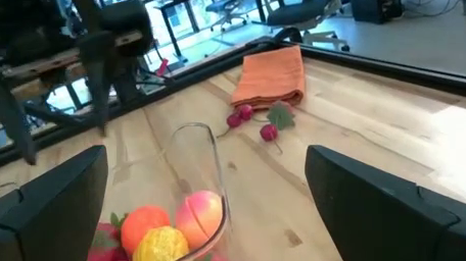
**Question:** The lemon at (161, 248) — how much sideways and how much up or down to line up (cm)?
**Answer:** Move the gripper 2.9 cm left and 15.1 cm down.

**Question:** Check the distance from my fingertips to the peach-coloured fruit at (200, 209). I need it in cm.
**Answer:** Close to 20.9 cm.

**Question:** Tell me how much farther the gripper must advance to line up with the lemon at (161, 248). I need it in cm.
**Answer:** Looks like 11.6 cm.

